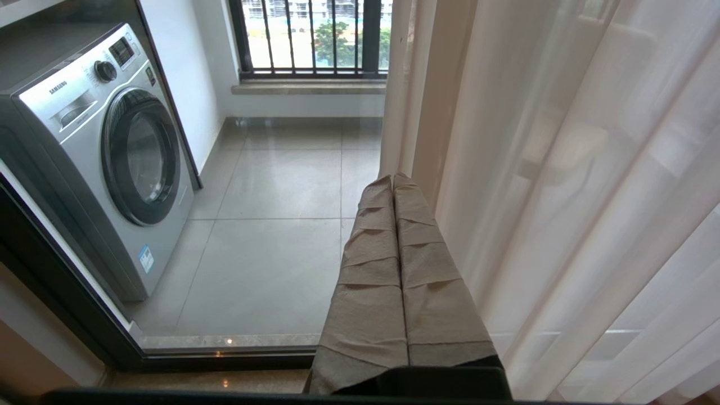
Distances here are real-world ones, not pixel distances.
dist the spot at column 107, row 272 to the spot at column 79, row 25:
77.0 centimetres
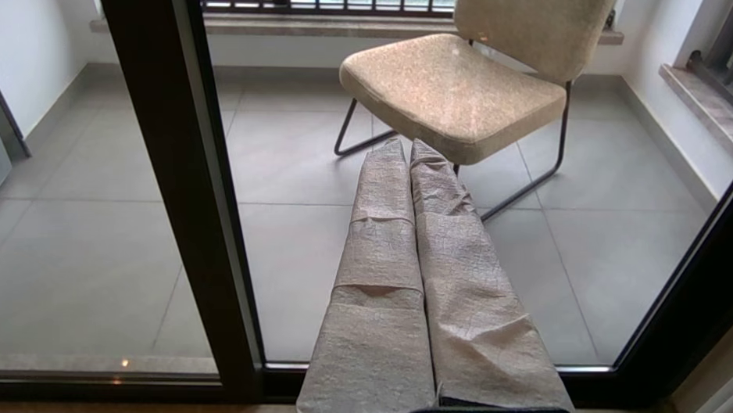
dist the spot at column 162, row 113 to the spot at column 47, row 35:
159.2 centimetres
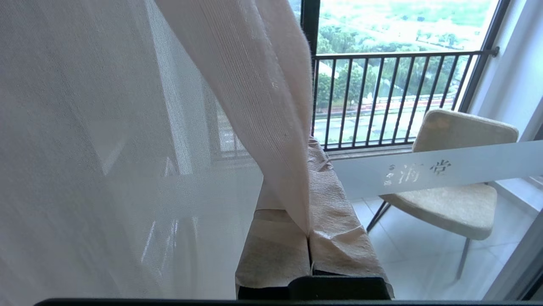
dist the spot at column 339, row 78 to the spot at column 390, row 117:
56.6 centimetres
